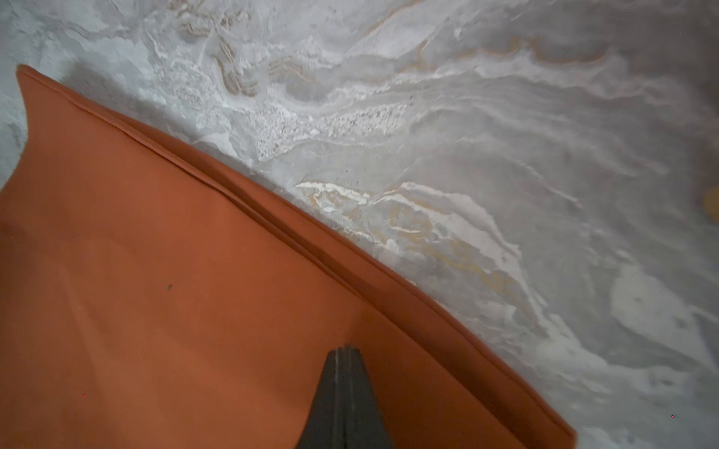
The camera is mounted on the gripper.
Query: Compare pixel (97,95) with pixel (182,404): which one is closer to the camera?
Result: Pretty sure it's pixel (182,404).
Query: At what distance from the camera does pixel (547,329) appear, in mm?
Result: Around 100 mm.
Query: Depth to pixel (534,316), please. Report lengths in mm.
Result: About 102 mm.
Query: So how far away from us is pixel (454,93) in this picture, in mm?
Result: It's 124 mm away.
